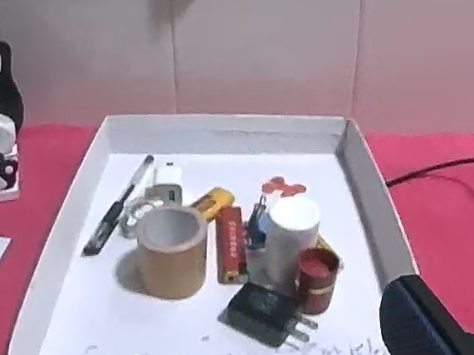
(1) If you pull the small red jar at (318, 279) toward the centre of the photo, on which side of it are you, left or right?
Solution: left
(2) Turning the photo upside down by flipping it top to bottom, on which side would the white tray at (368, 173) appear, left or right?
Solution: right
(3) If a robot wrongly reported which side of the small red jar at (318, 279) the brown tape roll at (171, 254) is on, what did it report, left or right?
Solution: right
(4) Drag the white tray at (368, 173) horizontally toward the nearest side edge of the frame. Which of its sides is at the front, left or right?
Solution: right
